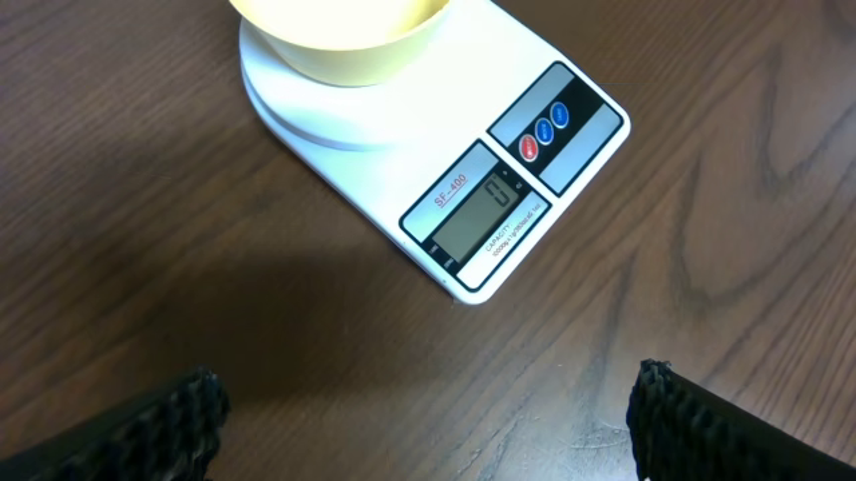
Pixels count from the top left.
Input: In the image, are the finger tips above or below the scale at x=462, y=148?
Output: below
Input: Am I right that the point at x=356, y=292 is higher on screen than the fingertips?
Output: yes
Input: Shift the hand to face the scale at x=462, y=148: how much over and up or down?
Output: right 0.017 m / up 0.013 m
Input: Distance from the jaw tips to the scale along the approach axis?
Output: approx. 0.166 m
